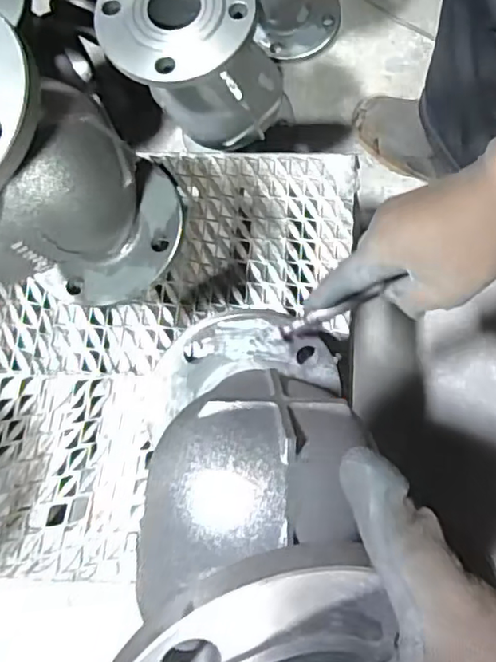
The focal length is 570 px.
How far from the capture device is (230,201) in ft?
1.907

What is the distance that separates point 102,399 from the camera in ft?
1.931

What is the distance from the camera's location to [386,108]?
0.703m

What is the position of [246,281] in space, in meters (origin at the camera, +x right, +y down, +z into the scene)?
(0.003, -0.055, 0.568)

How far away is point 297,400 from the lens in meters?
0.347

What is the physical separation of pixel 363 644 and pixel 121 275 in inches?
16.15

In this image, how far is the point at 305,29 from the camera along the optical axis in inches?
29.83

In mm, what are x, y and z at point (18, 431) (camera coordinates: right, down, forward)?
(-198, 78, 606)

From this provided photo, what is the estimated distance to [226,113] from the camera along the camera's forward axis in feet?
1.984

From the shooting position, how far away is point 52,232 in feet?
1.396

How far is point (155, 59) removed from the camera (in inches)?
20.45

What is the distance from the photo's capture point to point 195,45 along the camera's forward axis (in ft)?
1.695

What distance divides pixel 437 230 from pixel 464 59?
9.86 inches

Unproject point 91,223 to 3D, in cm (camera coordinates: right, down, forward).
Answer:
(-10.8, -8.4, 43.4)

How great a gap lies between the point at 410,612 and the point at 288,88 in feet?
2.317

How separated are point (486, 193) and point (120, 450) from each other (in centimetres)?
40.2
